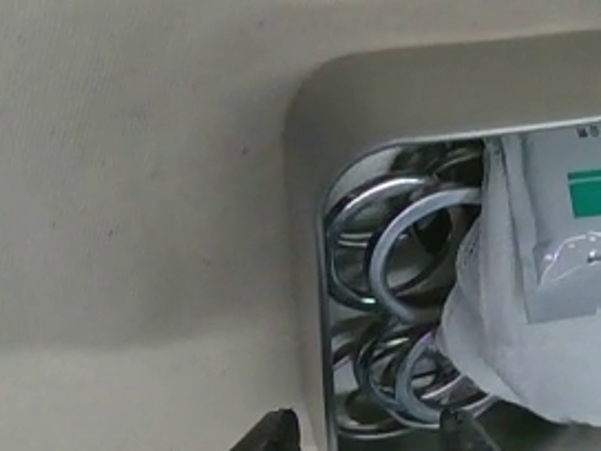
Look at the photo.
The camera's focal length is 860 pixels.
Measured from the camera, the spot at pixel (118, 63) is 13.7 centimetres away.
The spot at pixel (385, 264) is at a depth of 15.2 centimetres.
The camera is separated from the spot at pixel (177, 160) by 14.8 centimetres.
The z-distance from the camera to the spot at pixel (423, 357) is 16.5 centimetres.
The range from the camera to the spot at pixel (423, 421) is 17.6 centimetres.
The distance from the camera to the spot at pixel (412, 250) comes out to 15.6 centimetres.
